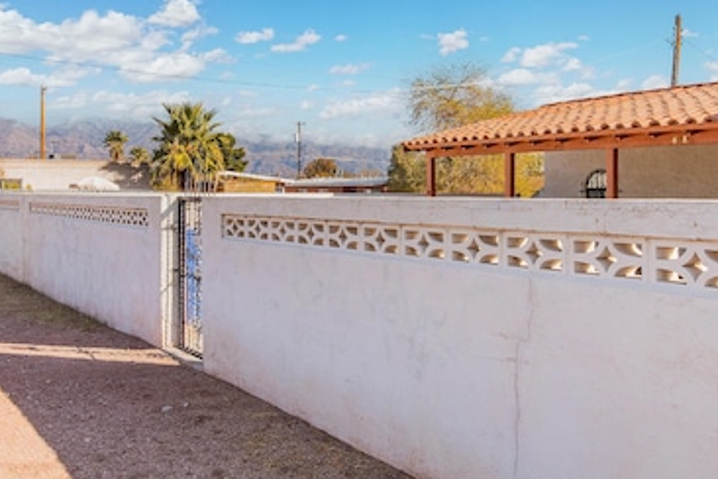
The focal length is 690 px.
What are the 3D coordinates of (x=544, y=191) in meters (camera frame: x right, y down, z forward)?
(4.17, -1.10, 15.47)

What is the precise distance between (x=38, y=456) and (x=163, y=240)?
3171 millimetres

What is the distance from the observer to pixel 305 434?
512 centimetres

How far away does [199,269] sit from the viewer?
734 cm

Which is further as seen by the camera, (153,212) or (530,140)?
(530,140)

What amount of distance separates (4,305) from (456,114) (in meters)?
24.6

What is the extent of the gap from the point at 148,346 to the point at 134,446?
10.4 ft

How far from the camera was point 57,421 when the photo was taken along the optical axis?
218 inches

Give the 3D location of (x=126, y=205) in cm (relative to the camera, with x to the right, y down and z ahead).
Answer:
(-284, -43, 856)

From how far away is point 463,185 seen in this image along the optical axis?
30.9 meters

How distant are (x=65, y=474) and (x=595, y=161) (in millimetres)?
12030

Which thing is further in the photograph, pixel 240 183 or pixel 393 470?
pixel 240 183

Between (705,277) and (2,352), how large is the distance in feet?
24.3

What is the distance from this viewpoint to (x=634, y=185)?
13093mm

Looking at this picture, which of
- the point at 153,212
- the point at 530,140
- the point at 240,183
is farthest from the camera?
the point at 240,183

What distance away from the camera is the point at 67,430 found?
5.32 meters

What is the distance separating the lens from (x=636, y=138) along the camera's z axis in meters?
10.9

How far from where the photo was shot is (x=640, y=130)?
10.5 metres

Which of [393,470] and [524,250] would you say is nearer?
[524,250]

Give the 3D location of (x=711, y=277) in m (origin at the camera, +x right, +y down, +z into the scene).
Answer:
(1.42, 0.15, 2.78)

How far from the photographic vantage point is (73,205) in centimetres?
1081

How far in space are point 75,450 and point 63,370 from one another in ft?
7.86

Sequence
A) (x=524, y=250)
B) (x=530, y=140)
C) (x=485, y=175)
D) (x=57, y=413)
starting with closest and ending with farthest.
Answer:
(x=524, y=250) → (x=57, y=413) → (x=530, y=140) → (x=485, y=175)
